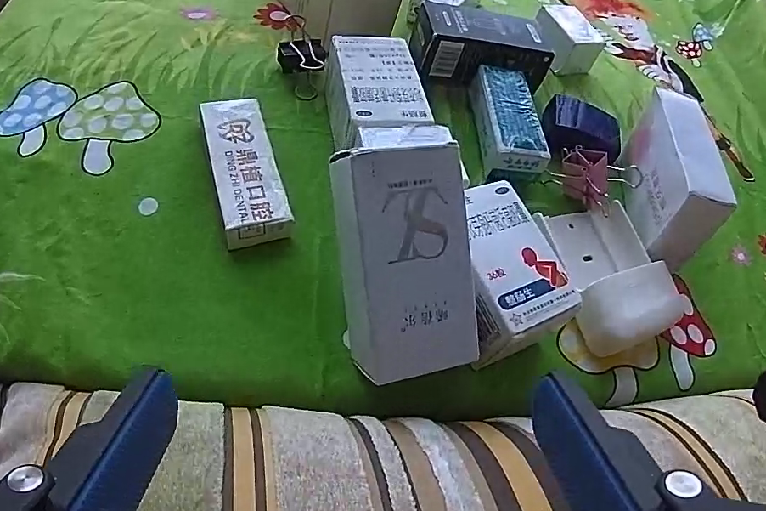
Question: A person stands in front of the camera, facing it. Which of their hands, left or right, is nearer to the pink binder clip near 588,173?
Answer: Left.

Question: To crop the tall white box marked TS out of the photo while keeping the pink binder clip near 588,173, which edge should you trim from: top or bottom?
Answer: Bottom.

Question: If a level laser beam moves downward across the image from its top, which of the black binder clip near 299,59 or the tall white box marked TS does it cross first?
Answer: The black binder clip.

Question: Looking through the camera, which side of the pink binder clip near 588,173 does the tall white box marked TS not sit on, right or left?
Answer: Right.

